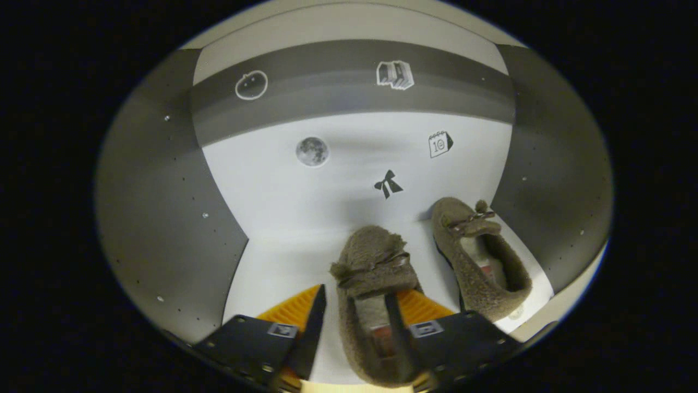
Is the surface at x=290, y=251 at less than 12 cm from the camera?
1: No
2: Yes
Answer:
1
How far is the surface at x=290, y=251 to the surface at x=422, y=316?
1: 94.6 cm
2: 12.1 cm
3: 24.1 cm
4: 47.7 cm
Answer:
3
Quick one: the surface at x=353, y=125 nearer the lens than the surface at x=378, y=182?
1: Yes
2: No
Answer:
1
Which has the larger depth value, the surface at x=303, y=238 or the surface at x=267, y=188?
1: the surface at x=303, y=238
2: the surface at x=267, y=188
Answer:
1
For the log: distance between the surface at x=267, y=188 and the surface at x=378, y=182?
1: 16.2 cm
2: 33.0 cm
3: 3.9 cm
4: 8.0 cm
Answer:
1
